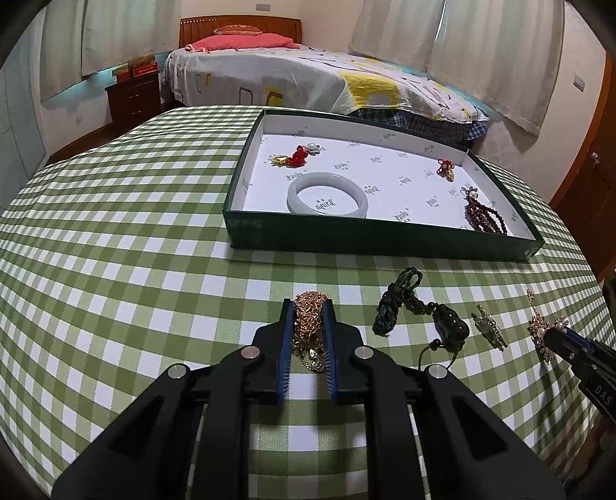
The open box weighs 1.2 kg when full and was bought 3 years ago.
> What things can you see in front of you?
Table, checkered tablecloth, open box, bangle, jewelry, bed, curtains, nightstand
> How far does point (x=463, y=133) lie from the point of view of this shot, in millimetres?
~1012mm
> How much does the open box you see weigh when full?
1.2 kg
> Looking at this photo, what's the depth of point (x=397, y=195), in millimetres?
~229mm
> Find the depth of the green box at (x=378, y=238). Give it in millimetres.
~157mm
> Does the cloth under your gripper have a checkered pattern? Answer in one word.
Yes
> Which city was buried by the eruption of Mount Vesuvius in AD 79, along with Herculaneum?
Pompeii was buried along with Herculaneum by the eruption of Mount Vesuvius in AD 79.
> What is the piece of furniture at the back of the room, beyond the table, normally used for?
Sleeping
